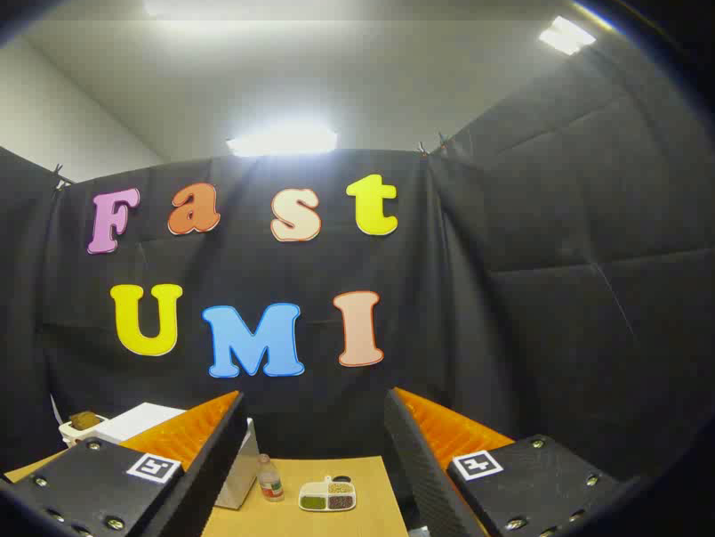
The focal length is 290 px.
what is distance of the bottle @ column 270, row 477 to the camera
506 mm.
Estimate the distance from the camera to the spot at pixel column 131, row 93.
1259 mm.
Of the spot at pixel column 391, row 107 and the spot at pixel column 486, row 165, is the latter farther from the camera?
No.
